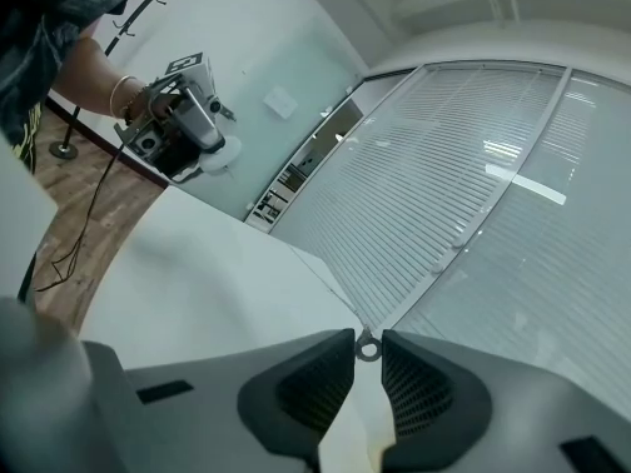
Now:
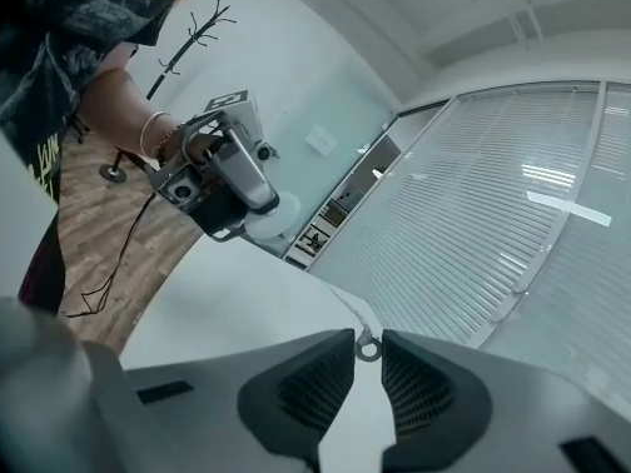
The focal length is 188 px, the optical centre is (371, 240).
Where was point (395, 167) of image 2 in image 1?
[355, 131]
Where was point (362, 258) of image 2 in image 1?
[319, 220]
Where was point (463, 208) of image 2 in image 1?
[416, 171]
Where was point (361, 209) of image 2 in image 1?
[319, 172]
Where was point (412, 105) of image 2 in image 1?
[379, 71]
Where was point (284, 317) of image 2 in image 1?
[239, 265]
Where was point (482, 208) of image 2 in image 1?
[433, 172]
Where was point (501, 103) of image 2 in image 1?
[465, 76]
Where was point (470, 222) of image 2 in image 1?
[421, 184]
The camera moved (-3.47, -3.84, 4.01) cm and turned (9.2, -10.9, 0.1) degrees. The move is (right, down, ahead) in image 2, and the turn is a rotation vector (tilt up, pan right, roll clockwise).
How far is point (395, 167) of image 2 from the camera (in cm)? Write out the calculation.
Match in image 1: (355, 131)
Lens distortion: too large to triangulate
Depth by eye ≈ 122.5 cm
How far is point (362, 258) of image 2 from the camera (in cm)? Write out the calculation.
Match in image 1: (319, 220)
Lens distortion: small
Without the rotation = (319, 220) rotated by (-9.2, 10.9, -0.1) degrees = (356, 251)
Parallax in y = 251 - 258 = -7 px, too small to triangulate
Depth by eye ≈ 95.2 cm
